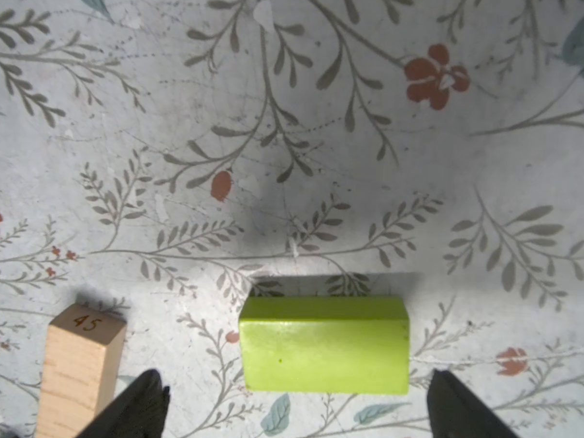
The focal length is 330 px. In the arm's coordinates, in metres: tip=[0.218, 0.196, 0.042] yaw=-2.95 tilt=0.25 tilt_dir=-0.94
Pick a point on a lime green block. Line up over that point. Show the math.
Lime green block: pixel (324, 349)
Where the gripper would land: (309, 339)
Offset right in the picture ≈ 0.005 m
Offset up in the picture ≈ -0.004 m
Picture right, in the arm's axes = (cos(yaw), sin(yaw)) = (cos(-2.95), sin(-2.95)) = (-0.982, -0.190)
Picture up, in the arm's axes = (-sin(yaw), cos(yaw)) = (0.190, -0.982)
Move = offset right × picture right + offset up × picture up = 0.005 × (-0.982, -0.190) + (-0.004) × (0.190, -0.982) = (-0.006, 0.003) m
Goal = tip + move = (0.218, 0.196) + (-0.006, 0.003) = (0.212, 0.199) m
Length of the move = √((-0.006)² + 0.003²) = 0.007 m
Lined up to begin with (within 0.02 m)? 0.007 < 0.02, so yes
